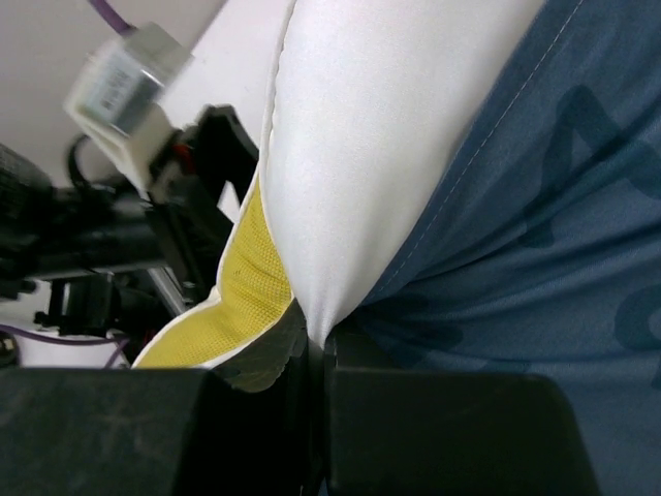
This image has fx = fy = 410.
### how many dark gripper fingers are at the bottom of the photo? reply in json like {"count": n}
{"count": 2}

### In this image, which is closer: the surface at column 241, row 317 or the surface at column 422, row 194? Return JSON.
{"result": "surface at column 422, row 194"}

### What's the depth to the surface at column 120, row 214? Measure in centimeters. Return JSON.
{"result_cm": 23.1}

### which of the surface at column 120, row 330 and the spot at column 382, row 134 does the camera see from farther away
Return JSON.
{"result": "surface at column 120, row 330"}

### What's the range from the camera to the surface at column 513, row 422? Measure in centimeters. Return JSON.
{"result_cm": 3.1}

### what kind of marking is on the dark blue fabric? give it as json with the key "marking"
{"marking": "large dark letters"}

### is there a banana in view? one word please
no

